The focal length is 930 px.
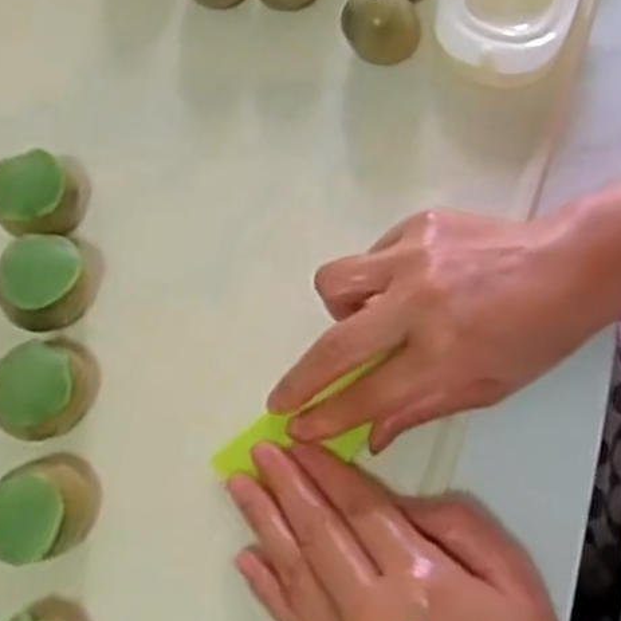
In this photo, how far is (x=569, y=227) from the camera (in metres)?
0.400

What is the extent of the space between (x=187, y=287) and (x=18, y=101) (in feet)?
0.479

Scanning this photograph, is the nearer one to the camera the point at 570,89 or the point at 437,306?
the point at 437,306

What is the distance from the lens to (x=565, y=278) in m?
0.383

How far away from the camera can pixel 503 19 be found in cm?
46.6

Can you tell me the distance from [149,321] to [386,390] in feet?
0.431

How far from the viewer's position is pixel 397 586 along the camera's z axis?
36.6cm

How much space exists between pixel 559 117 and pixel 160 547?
27.9 centimetres

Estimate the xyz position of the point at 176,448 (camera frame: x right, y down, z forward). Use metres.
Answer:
(-0.060, 0.060, 0.453)

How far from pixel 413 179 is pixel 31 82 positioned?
21.6cm

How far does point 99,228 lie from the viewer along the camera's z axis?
475 millimetres

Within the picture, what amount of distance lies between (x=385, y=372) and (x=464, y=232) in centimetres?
6.8

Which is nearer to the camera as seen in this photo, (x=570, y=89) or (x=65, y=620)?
(x=65, y=620)

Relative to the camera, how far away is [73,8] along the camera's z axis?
52.0cm

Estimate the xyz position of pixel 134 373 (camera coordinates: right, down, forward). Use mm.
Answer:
(-81, 27, 459)

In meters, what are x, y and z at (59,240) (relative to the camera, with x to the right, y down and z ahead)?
(-0.115, -0.034, 0.444)

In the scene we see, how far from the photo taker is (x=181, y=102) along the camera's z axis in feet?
1.604

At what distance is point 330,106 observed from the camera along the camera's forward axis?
1.575ft

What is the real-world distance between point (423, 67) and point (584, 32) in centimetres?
9.0

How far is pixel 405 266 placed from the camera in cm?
39.4
